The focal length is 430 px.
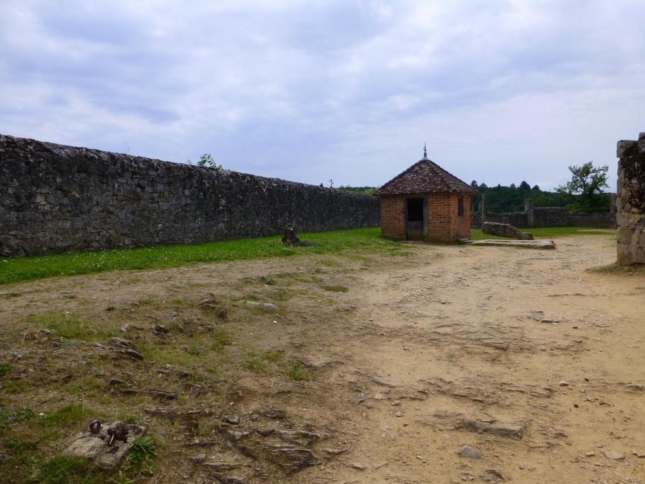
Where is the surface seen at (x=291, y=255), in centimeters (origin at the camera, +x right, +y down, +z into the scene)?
(-83, 37, 1162)

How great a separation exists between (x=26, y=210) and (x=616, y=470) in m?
10.3

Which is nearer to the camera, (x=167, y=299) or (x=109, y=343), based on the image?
(x=109, y=343)

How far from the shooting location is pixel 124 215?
11133 mm

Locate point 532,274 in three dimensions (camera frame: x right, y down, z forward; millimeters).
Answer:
(5073, 783, 10367)

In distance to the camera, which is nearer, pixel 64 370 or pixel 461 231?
pixel 64 370

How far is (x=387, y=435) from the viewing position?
3.65m

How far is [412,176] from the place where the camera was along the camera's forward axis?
20.3m

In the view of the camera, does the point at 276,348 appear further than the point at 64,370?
Yes

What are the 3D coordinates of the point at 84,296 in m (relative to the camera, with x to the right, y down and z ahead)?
(-3.30, 0.75, 5.93)

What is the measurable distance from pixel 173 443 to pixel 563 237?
83.1ft

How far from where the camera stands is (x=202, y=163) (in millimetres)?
32375

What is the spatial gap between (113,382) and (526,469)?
3.37 metres

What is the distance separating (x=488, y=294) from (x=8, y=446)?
747cm

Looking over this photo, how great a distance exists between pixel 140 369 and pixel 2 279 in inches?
167

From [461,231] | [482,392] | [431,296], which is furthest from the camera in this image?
[461,231]

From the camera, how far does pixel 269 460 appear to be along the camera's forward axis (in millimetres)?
3186

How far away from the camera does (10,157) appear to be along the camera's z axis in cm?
855

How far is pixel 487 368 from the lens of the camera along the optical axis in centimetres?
488

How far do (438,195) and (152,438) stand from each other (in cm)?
1738

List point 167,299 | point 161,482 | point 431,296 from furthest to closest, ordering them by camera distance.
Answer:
point 431,296 > point 167,299 > point 161,482

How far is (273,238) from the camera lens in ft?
53.2

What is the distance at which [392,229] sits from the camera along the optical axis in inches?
792
